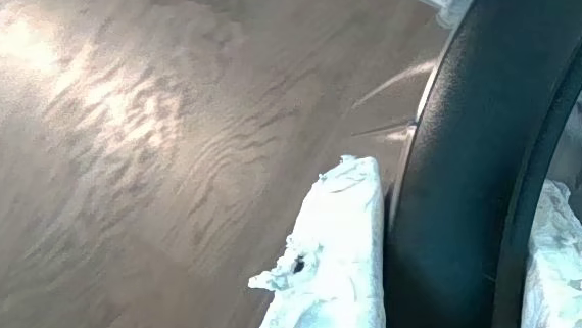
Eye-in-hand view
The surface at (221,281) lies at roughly 0.829 m from the camera.
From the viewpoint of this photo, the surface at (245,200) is 0.846 m away.
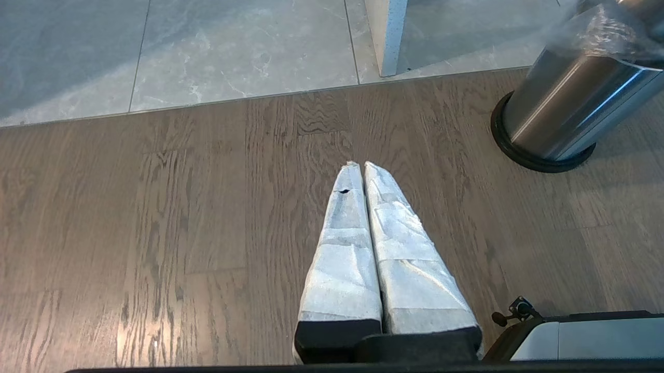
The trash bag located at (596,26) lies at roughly 0.484 m from the camera.
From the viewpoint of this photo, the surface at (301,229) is 0.726 m away.
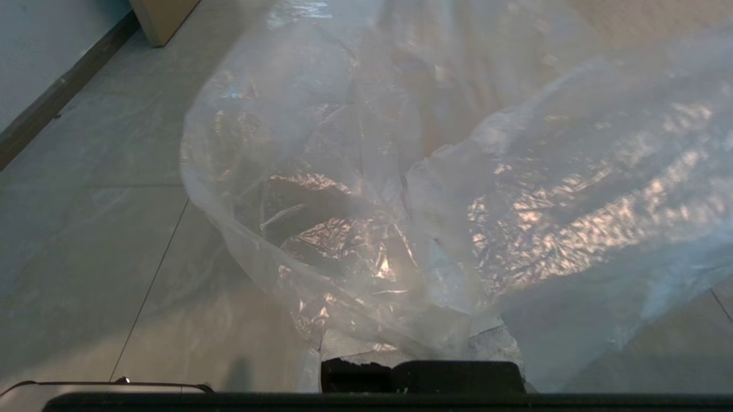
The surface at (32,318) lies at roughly 0.771 m from the camera.
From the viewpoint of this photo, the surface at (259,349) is 0.719 m away.
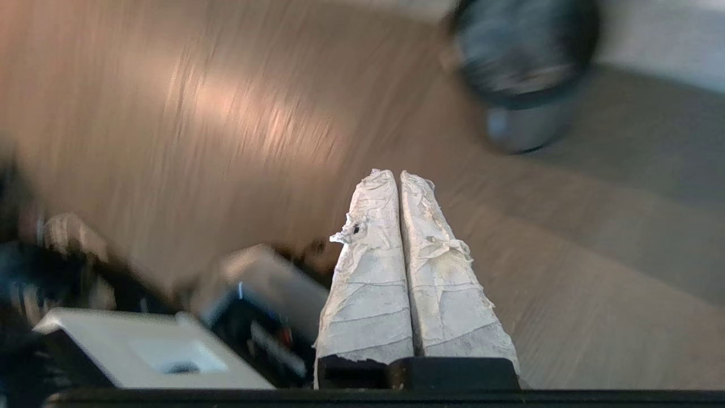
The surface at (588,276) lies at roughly 0.723 m from the camera.
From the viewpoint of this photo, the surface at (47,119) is 1.413 m away.
